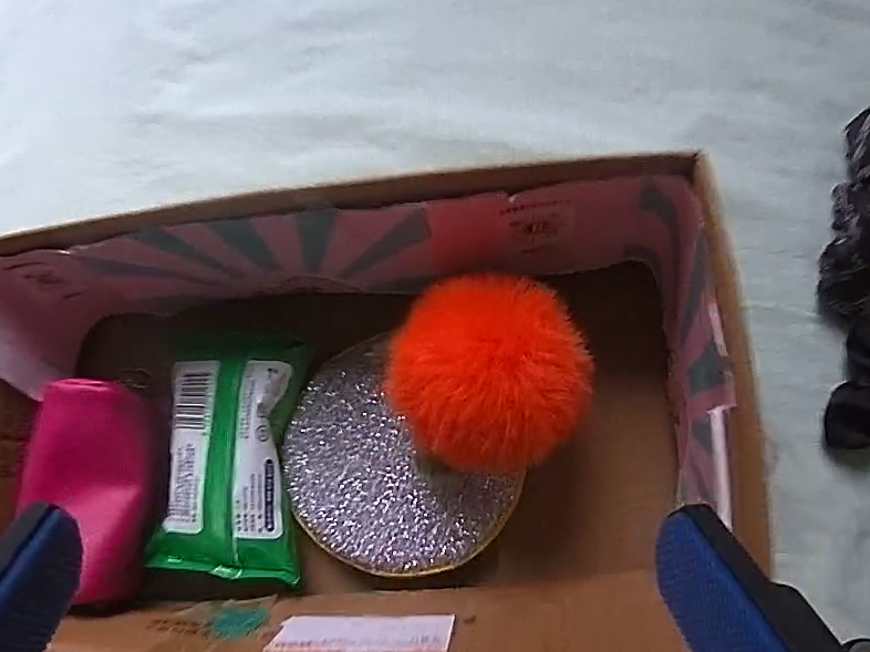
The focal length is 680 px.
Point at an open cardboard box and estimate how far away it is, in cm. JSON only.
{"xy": [597, 625], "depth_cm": 19.8}
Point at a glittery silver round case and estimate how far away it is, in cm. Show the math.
Location: (395, 493)
Edge pixels: (305, 392), (468, 561)
Span in pixels = √((468 − 305)² + (561 − 392)²) = 235 px
Real span ≈ 10.0 cm
Distance = focal length × real span ÷ span in pixels = 680 × 10.0 ÷ 235 = 28.9 cm
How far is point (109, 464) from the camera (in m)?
0.26
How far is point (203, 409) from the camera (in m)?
0.28
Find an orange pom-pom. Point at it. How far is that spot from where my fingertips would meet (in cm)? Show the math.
Where the fingertips would meet: pixel (370, 499), depth ≈ 12.9 cm
Orange pom-pom: pixel (492, 382), depth ≈ 21.4 cm
Ahead = object depth − fingertip depth = 21.4 − 12.9 = 8.5 cm
Right of the fingertips ≈ 4.0 cm
Down from the fingertips ≈ -1.4 cm
Total distance = √(ahead² + right² + down²) = √(8.5² + 4.0² + (-1.4)²) = 9.5 cm
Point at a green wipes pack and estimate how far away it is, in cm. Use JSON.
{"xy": [230, 466], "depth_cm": 27.2}
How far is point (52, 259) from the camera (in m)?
0.26
